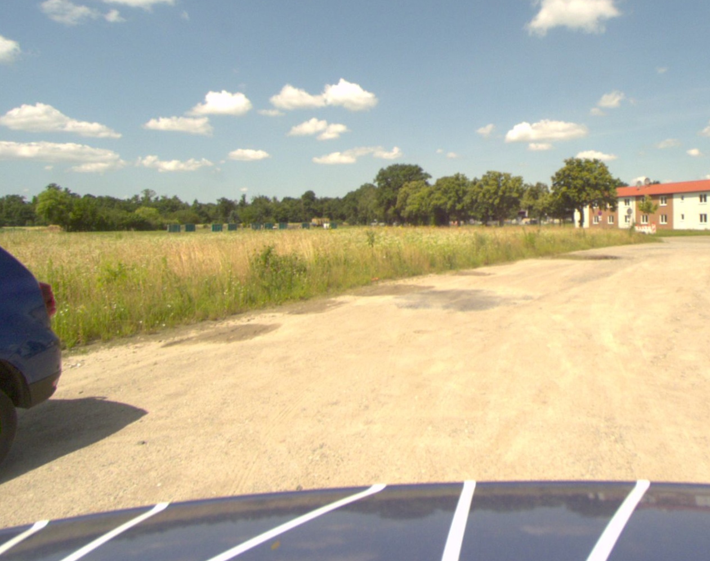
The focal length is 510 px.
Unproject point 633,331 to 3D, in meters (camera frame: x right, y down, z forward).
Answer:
(4.17, 0.80, 7.05)

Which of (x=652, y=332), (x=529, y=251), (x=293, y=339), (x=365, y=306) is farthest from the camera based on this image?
(x=529, y=251)

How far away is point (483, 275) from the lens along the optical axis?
15.7 meters

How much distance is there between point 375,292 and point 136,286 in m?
4.87

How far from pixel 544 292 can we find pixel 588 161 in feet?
180

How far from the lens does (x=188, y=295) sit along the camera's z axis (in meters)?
9.95

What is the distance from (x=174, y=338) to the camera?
8.84 metres

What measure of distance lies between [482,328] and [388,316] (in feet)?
6.38

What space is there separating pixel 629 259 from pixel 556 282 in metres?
9.45

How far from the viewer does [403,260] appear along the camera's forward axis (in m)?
15.7

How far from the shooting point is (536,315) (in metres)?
8.80

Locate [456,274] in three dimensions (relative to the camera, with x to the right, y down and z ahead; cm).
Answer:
(336, -20, 1611)

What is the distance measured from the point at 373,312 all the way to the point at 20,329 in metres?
6.65

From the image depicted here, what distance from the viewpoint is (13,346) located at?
3930mm

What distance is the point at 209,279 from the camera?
1111 cm

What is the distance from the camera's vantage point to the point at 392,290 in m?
13.0

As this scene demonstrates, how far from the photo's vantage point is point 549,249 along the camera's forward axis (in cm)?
2297

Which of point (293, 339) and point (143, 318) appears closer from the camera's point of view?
point (293, 339)

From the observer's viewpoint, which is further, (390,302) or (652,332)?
(390,302)

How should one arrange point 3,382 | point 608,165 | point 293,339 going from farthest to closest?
point 608,165 > point 293,339 > point 3,382

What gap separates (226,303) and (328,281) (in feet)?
10.9

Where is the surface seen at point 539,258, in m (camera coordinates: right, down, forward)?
(8.43, -0.94, 21.96)

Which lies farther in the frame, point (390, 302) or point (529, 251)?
point (529, 251)
